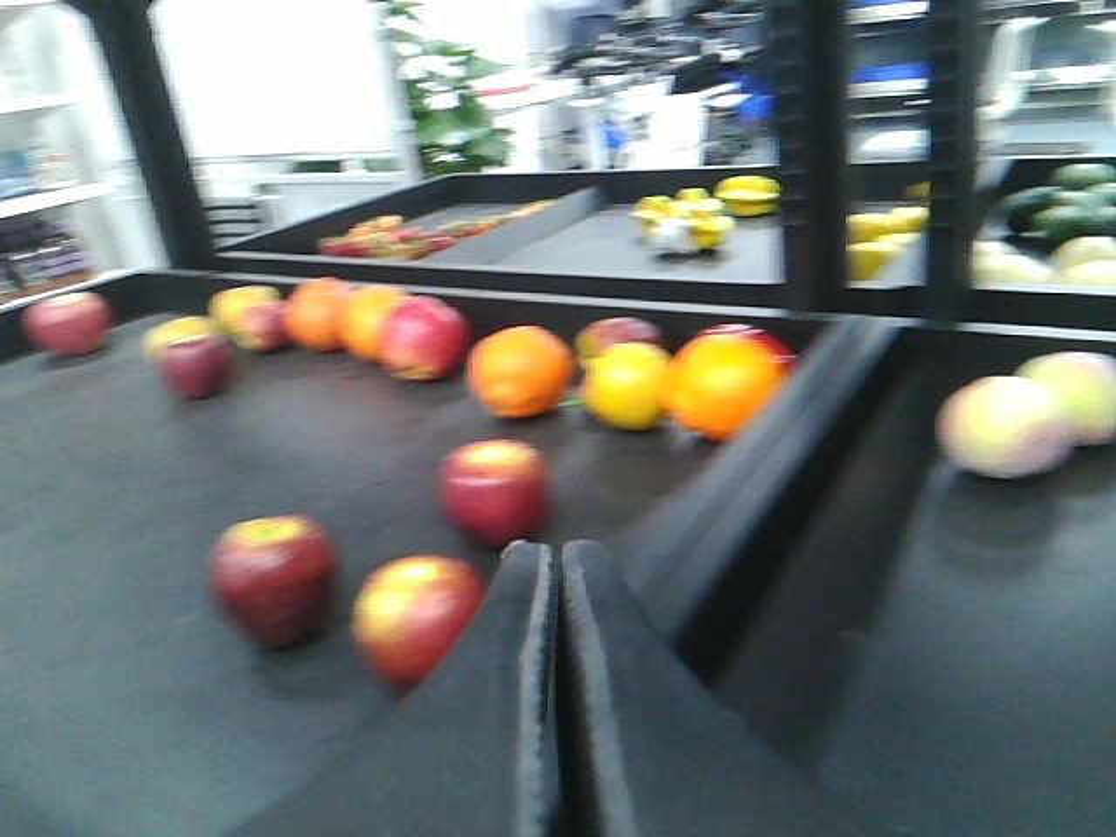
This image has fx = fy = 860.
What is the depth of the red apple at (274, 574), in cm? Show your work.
Actual size ~ 8.2 cm
Edges: (268, 519), (282, 645)
Size in the image = sqrt((282 - 268)**2 + (645 - 519)**2) = 127 px
Depth = focal length * actual size / size in the image = 860 * 8.2 / 127 = 55.5 cm
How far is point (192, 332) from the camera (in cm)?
109.2
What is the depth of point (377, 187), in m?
2.15
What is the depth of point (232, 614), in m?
0.55
